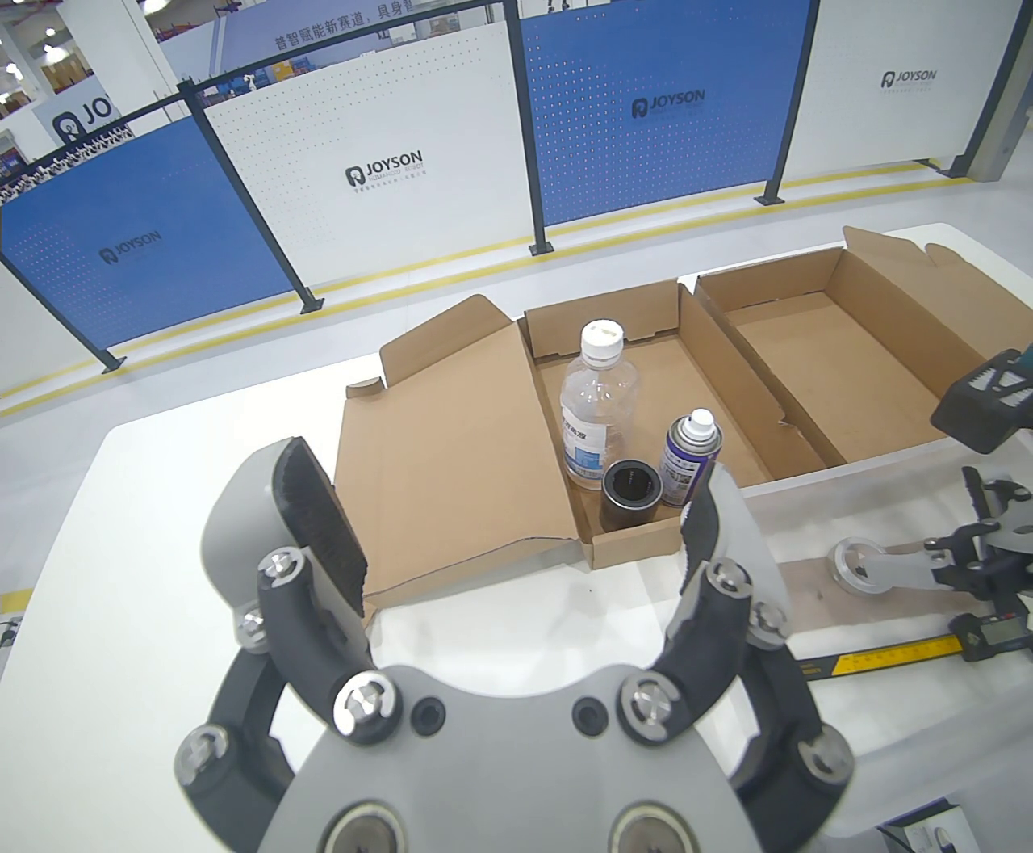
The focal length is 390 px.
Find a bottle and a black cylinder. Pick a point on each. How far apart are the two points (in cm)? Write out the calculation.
Bottle: at (600, 383), depth ≈ 29.7 cm
Black cylinder: at (629, 481), depth ≈ 34.2 cm
Gap in the image plane ≈ 8.7 cm
Depth gap = 34.2 - 29.7 = 4.5 cm
Total distance = √(gap in the image plane² + depth gap²) = √(8.7² + 4.5²) = 9.8 cm
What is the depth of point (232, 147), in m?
1.754
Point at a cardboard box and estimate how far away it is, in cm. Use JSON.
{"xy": [859, 336], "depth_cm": 47.4}
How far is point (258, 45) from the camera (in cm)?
158.3
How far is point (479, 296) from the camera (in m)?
0.484
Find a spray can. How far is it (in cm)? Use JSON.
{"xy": [694, 436], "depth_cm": 30.8}
